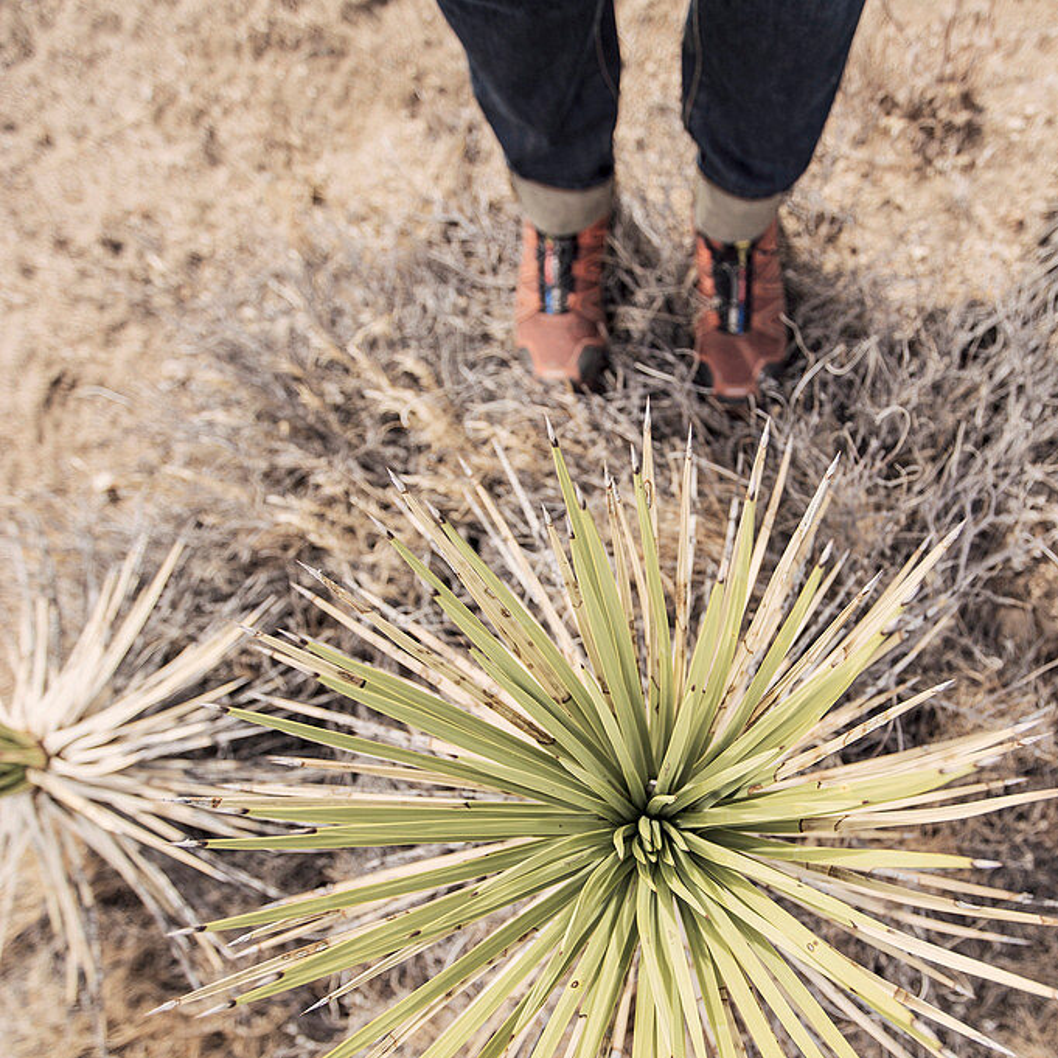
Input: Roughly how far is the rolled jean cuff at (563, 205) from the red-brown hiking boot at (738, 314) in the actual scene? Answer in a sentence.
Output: The 3D distance between the rolled jean cuff at (563, 205) and the red-brown hiking boot at (738, 314) comes to 0.24 meters.
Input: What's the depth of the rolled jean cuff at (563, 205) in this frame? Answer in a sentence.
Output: In camera coordinates, the rolled jean cuff at (563, 205) has a depth of 1.22 meters.
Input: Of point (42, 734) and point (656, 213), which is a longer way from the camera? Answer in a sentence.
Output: Between point (42, 734) and point (656, 213), the object deeper in the scene is point (656, 213).
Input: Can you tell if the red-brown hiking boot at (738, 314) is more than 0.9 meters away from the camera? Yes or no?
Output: yes
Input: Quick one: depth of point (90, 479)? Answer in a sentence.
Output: The range from the camera to point (90, 479) is 1.41 meters.
